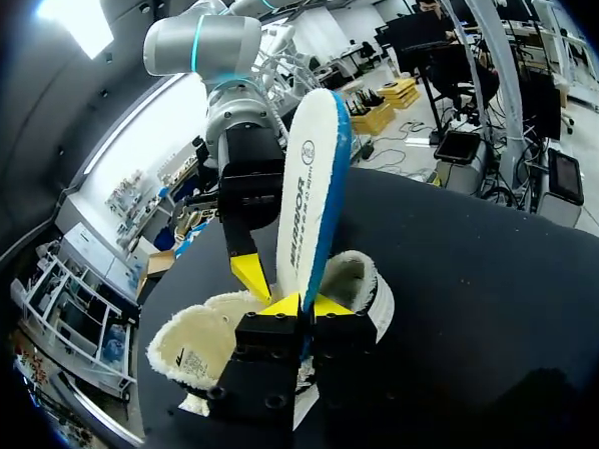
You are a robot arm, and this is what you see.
depth to the spot at column 296, row 313 - 9 centimeters
depth to the spot at column 191, row 77 - 326 centimeters
depth to the spot at column 443, row 181 - 86 centimeters
depth to the spot at column 147, row 147 - 336 centimeters
depth to the spot at column 439, row 120 - 123 centimeters
